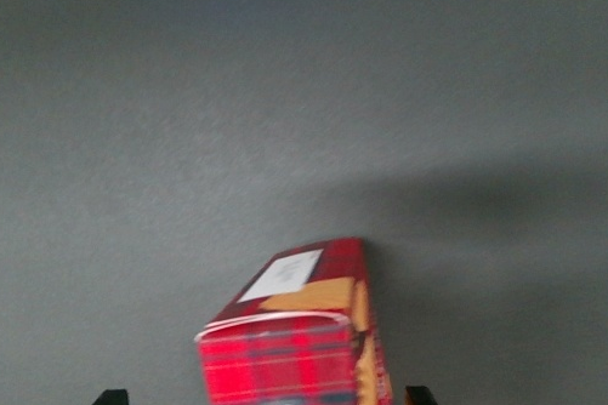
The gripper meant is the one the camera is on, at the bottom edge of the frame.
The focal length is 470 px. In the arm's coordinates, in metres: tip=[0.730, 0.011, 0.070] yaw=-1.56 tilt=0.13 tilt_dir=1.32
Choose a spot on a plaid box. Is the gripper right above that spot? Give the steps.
Plaid box: at (294, 392)
Going straight down, the gripper lands at: (263, 390)
Error right in the image: about 0.016 m
Error up in the image: about 0.019 m
Image right, in the arm's axes = (cos(yaw), sin(yaw)) = (cos(-1.56), sin(-1.56)) = (0.011, -1.000)
Image up, in the arm's axes = (-sin(yaw), cos(yaw)) = (1.000, 0.011)
Move = error right * image right + error up * image up = 0.016 * (0.011, -1.000) + 0.019 * (1.000, 0.011) = (0.019, -0.016) m
Target = tip + move = (0.730, 0.011) + (0.019, -0.016) = (0.749, -0.005) m
Length of the move = sqrt(0.019^2 + (-0.016)^2) = 0.025 m
Lined up (within 0.02 m)? 0.025 >= 0.02, so no
